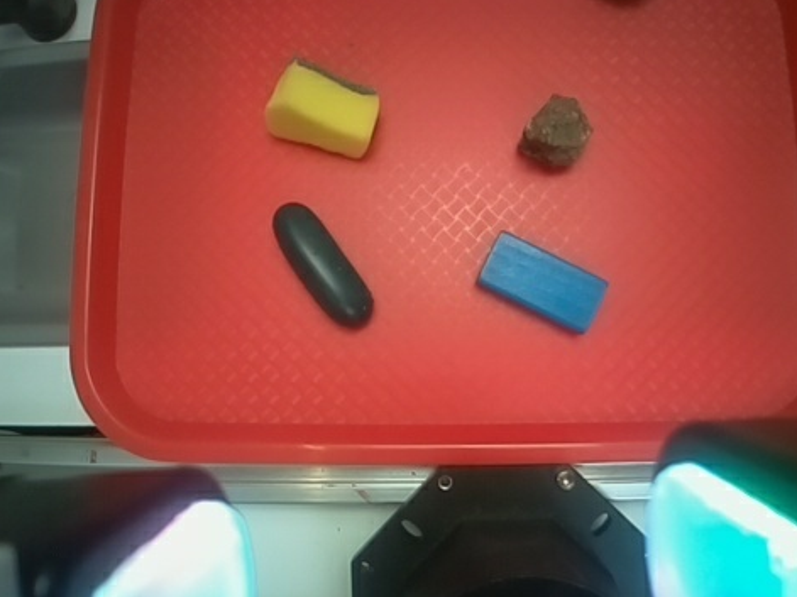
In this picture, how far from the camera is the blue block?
27.0 centimeters.

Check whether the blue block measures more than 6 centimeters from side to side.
No.

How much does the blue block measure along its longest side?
6.0 centimeters.

